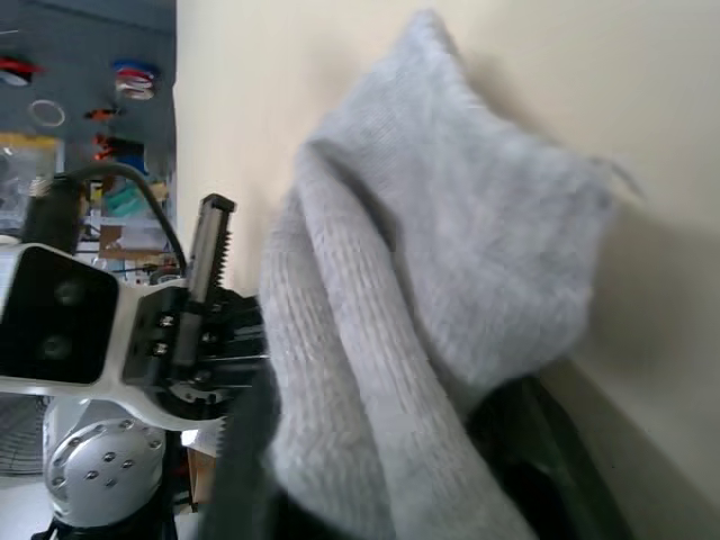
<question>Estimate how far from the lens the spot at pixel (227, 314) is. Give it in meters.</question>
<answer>0.170 m from the camera.</answer>
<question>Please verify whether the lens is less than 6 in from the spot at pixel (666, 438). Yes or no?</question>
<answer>yes</answer>
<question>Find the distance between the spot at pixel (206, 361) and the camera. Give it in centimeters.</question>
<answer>Roughly 15.5 cm from the viewpoint.</answer>
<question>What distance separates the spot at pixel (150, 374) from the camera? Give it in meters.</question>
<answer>0.148 m, roughly.</answer>
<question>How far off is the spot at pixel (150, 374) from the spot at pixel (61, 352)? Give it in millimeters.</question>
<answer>About 30 mm, straight-line.</answer>
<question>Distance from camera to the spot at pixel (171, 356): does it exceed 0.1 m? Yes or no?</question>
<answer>yes</answer>
